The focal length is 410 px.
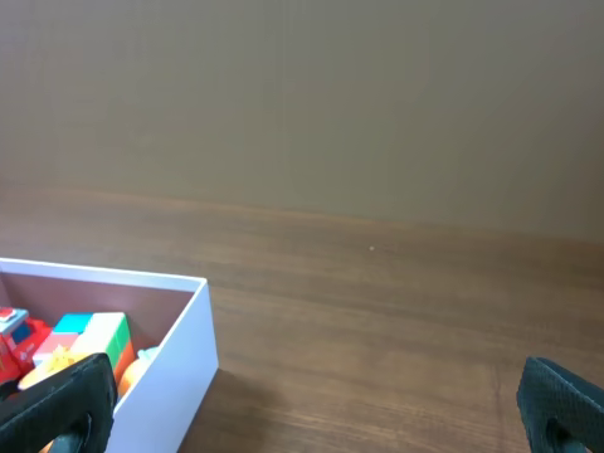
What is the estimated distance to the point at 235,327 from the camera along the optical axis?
40.5 centimetres

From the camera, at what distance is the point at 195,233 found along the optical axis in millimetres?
594

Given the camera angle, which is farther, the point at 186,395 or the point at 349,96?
the point at 349,96

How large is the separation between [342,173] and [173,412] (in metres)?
0.42

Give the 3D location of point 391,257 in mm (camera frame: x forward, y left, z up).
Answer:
(526, -118, -40)

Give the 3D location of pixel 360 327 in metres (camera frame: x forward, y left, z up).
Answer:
(0.403, -0.059, -0.100)

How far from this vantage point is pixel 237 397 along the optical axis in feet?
1.08

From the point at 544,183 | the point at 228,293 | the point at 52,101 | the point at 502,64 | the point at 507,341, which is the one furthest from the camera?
the point at 52,101

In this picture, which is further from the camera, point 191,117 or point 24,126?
point 24,126

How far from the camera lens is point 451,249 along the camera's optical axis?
1.790ft

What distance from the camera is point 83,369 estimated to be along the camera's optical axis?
85 millimetres

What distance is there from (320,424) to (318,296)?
16.5cm

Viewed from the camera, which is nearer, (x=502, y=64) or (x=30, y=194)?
(x=502, y=64)

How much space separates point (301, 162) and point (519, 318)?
36.4cm

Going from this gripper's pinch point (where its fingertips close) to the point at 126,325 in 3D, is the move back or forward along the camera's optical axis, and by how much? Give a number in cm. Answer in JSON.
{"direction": "forward", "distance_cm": 25.0}

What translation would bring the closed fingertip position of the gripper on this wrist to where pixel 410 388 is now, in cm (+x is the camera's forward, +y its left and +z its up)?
(23.8, -8.6, -9.9)

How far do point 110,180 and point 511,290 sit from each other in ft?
2.16

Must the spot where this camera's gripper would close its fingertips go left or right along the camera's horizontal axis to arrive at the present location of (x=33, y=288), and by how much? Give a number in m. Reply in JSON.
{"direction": "left", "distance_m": 0.229}

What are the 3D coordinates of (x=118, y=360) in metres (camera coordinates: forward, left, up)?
(0.327, 0.143, -0.106)

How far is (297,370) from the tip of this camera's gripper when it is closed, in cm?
27.4

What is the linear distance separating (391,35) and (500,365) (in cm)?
40.2

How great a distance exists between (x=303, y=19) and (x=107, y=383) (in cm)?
53.4

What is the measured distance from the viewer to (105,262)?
0.52 metres

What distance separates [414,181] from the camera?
0.59 metres

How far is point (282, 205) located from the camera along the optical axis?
66.4cm

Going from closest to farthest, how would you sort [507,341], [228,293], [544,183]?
[507,341] → [228,293] → [544,183]

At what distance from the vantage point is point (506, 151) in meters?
0.54
